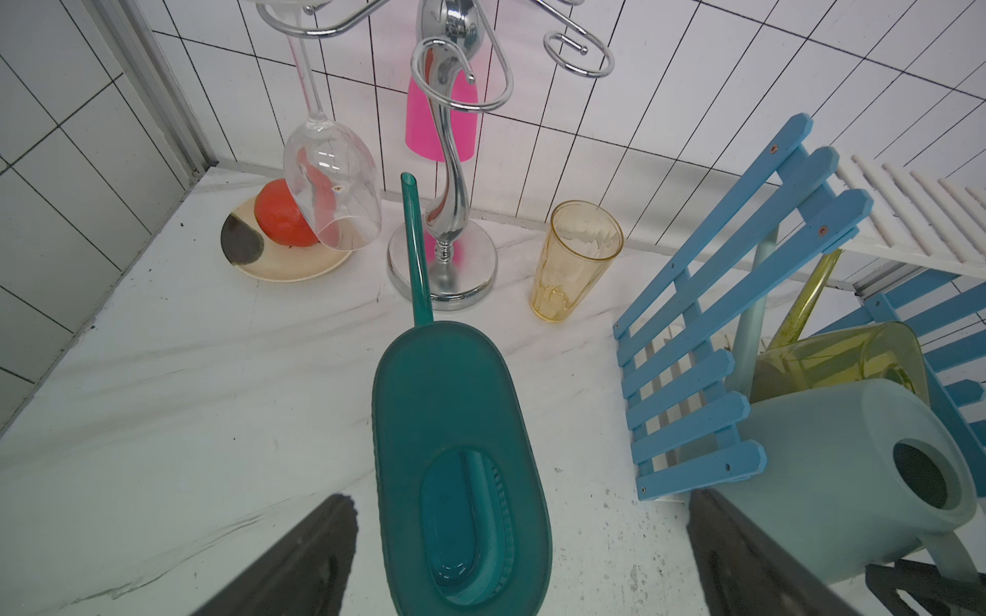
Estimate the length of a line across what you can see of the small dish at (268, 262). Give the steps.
Real size ≈ 13.6 cm
Edge pixels: (224, 221), (320, 275)
Size in pixels = √((320 - 224)² + (275 - 221)²) = 110 px
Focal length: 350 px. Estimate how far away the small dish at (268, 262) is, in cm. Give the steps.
Distance from the camera = focal length × real size / size in pixels = 350 × 13.6 / 110 = 43.3 cm
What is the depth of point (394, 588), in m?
0.157
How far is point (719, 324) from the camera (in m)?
0.292
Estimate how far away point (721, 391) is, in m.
0.288
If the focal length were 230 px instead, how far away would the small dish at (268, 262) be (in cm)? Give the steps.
Distance from the camera = focal length × real size / size in pixels = 230 × 13.6 / 110 = 28.4 cm
